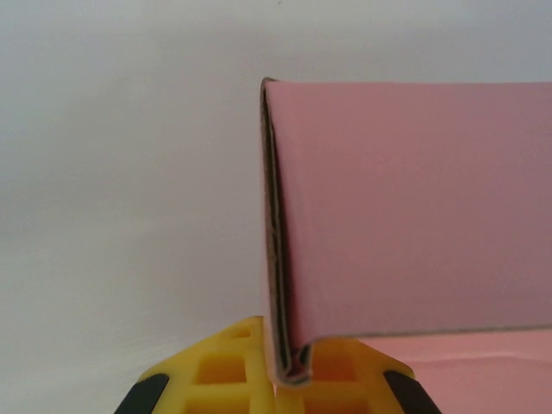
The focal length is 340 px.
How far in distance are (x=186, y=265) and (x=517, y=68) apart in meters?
0.42

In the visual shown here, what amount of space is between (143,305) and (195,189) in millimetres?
89

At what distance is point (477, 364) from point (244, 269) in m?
0.15

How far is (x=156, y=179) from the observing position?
247 mm

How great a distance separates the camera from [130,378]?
0.714ft

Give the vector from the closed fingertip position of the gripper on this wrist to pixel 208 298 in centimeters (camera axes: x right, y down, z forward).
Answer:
(-4.8, 3.1, 14.7)

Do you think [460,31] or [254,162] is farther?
[460,31]

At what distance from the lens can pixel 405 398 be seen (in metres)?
0.06

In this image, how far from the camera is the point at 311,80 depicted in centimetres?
30.2

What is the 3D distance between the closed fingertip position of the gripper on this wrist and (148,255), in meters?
0.17

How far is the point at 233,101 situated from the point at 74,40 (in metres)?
0.13

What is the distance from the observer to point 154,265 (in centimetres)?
23.5

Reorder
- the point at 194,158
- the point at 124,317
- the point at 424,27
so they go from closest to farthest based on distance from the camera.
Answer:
the point at 124,317 → the point at 194,158 → the point at 424,27

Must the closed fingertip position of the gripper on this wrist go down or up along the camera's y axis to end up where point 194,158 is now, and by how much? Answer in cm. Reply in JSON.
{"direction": "up", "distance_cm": 7.2}

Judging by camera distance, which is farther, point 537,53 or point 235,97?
point 537,53

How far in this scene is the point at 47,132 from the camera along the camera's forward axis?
23.4 cm

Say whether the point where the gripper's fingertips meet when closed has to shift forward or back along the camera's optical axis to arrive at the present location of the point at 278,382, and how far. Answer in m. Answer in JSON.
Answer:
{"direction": "back", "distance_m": 0.033}

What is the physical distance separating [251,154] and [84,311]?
0.528 ft

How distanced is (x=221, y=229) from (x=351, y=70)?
0.636 feet

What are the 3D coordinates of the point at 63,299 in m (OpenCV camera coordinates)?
(-0.135, 0.060, 0.216)

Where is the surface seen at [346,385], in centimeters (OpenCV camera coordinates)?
(1.4, 3.3, 6.2)

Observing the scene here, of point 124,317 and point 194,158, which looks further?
point 194,158

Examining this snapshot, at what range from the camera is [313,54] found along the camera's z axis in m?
0.31

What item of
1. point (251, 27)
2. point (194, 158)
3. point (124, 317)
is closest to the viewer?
point (124, 317)

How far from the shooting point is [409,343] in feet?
0.45

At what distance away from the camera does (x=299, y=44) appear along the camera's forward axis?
1.004 feet

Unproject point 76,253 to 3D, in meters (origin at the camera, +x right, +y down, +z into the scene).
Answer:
(-0.131, 0.031, 0.224)
